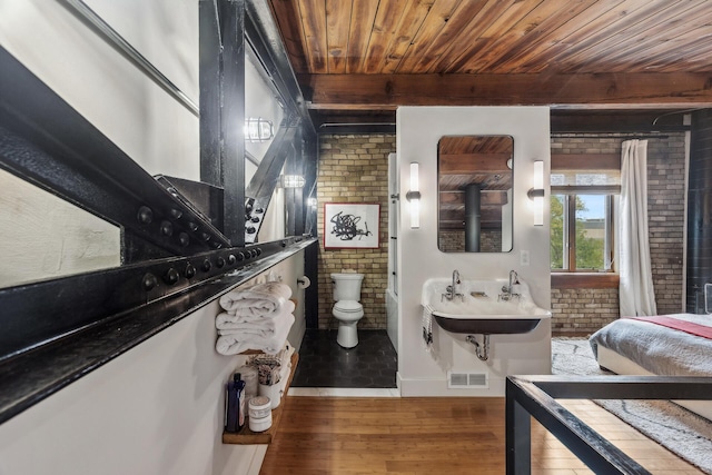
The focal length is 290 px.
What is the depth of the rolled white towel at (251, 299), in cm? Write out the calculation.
Edge pixels: (221, 297), (291, 296)
Actual size ~ 27.6 cm
Size in pixels = sqrt((291 - 221)**2 + (297 - 296)**2) = 70 px
Depth = focal length * actual size / size in pixels = 290 * 27.6 / 70 = 114.3 cm
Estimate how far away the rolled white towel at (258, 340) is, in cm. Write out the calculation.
Edge pixels: (215, 347), (293, 324)
Actual size ~ 32.6 cm
Size in pixels = sqrt((293 - 215)**2 + (347 - 324)**2) = 81 px
Depth = focal length * actual size / size in pixels = 290 * 32.6 / 81 = 116.7 cm
